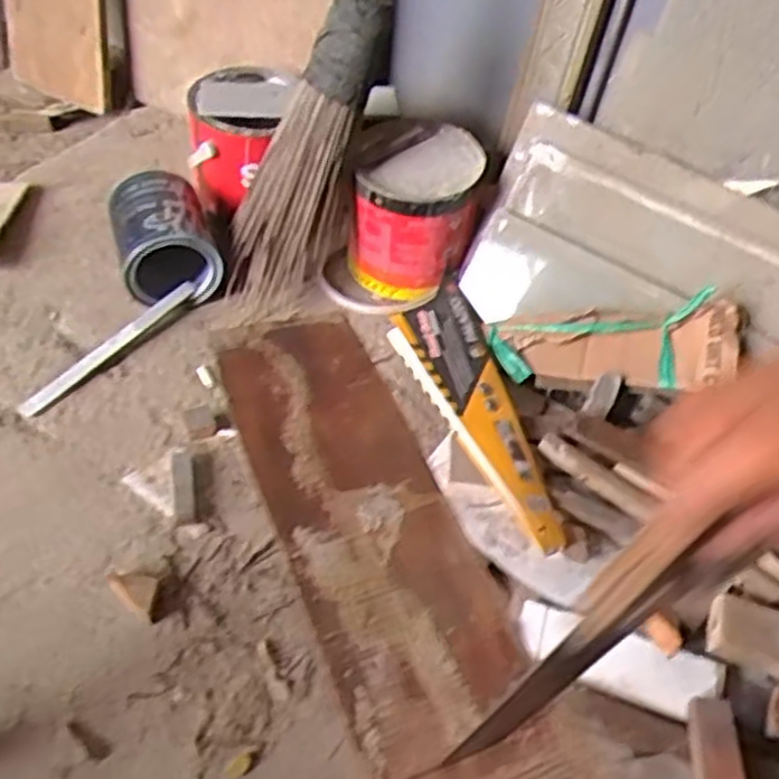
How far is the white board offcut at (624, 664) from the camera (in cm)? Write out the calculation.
Edges: (517, 624), (721, 692)
Physical size ≈ 19.0 cm
Size in pixels = √((721 - 517)² + (692 - 624)²) = 215 px
Focal length ≈ 810 px
Distance from the camera = focal length × physical size / size in pixels = 810 × 19.0 / 215 = 71.6 cm
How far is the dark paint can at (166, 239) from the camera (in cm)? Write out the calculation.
Edges: (150, 170), (150, 307)
Physical size ≈ 16.0 cm
Size in pixels = 307 - 170 = 137 px
Distance from the camera = focal length × physical size / size in pixels = 810 × 16.0 / 137 = 94.6 cm
